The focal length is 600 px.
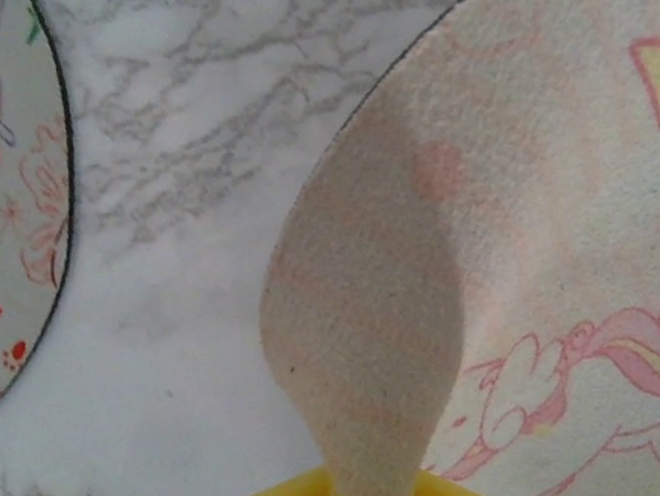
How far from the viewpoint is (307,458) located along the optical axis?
15.5 cm

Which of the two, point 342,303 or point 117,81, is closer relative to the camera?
point 342,303

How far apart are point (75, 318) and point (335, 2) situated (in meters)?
0.104

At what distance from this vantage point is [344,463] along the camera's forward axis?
73 mm

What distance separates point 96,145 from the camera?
150mm

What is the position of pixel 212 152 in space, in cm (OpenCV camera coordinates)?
(-2.7, -2.2, 14.3)

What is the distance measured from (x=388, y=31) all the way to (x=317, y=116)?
2.4 centimetres

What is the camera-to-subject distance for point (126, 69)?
0.144 metres

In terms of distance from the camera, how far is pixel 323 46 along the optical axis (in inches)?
5.23

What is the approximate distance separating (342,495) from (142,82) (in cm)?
10.6

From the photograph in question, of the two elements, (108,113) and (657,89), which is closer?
(657,89)

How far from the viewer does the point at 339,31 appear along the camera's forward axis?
131mm

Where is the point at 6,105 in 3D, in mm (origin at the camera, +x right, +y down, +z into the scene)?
(-79, -35, 152)

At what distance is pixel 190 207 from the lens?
147mm

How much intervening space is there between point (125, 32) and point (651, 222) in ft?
0.391

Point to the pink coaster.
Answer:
(639,280)

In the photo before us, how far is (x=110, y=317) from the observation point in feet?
0.524

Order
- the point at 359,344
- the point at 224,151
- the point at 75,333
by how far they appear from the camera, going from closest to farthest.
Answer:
the point at 359,344
the point at 224,151
the point at 75,333
